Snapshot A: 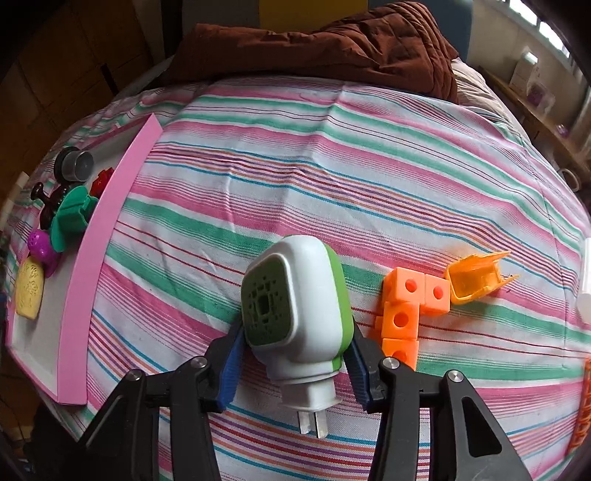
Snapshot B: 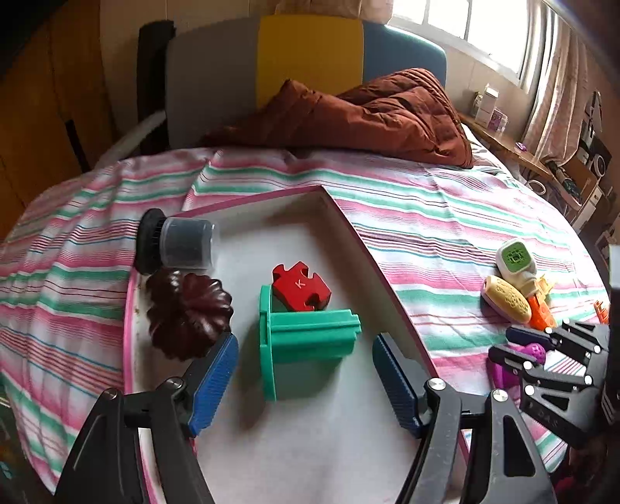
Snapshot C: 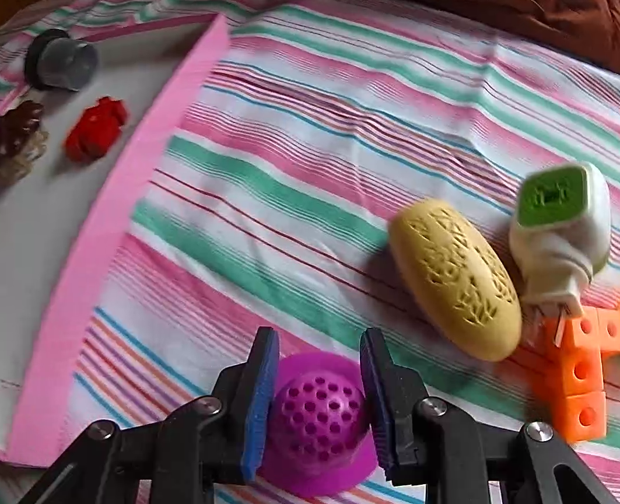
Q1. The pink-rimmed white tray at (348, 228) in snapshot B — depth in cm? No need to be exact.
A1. 19

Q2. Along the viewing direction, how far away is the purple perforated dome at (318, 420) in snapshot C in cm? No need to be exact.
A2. 9

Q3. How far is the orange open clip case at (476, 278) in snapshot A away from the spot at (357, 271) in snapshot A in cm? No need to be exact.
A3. 8

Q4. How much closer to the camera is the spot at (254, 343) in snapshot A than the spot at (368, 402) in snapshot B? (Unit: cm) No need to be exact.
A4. 4

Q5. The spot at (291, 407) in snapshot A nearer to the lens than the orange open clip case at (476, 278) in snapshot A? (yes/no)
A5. yes

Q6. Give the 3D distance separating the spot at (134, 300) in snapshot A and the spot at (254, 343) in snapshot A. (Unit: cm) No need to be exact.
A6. 10

